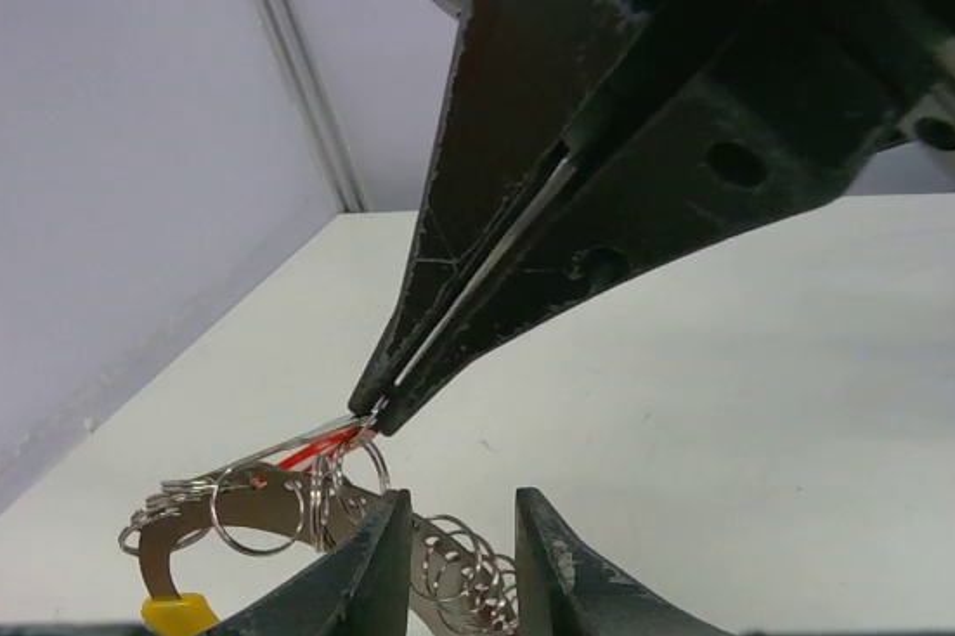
the yellow tag seen at (177, 619) lateral position vs fingertips (cm) = 8 left
